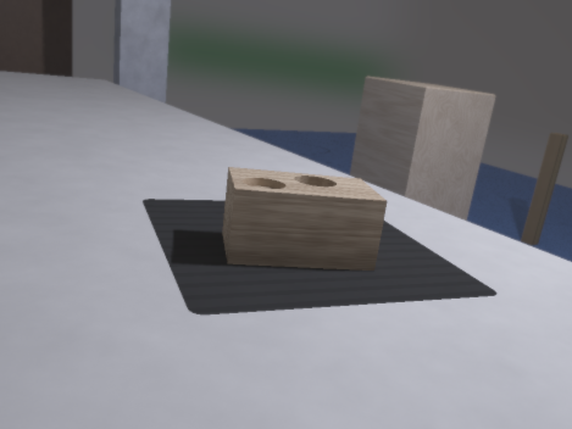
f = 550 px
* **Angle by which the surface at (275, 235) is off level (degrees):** 90
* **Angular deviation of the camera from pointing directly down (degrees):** 74
